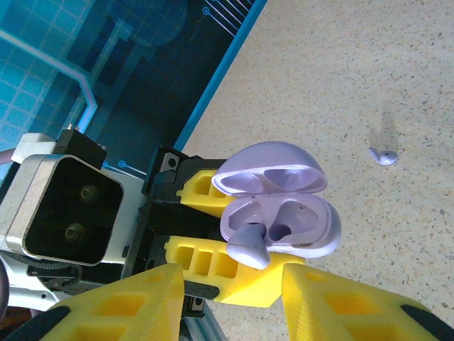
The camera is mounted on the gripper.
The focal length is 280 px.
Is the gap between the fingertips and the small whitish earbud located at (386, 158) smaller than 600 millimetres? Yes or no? Yes.
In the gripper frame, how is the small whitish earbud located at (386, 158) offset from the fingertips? Right: 158 millimetres, down: 37 millimetres, forward: 190 millimetres.
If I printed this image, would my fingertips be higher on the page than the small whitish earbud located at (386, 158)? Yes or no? No.
